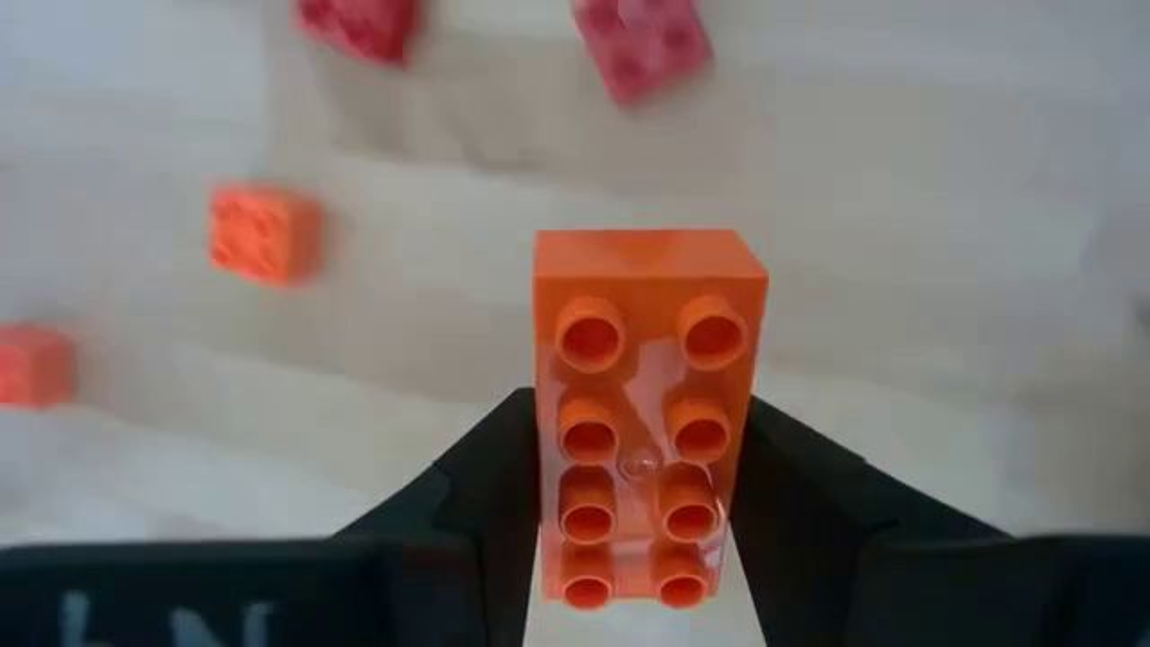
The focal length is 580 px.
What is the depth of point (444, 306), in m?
0.227
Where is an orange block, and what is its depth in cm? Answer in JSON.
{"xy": [649, 295], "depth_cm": 7.8}
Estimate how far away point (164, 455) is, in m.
0.282
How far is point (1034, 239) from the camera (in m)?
0.178
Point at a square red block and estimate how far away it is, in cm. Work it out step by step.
Position in the image: (38, 353)
Edge pixels: (37, 327), (37, 407)
Span in pixels = 407 - 327 = 80 px
Actual span ≈ 3.7 cm
Depth = focal length · actual span / span in pixels = 580 · 3.7 / 80 = 26.8 cm
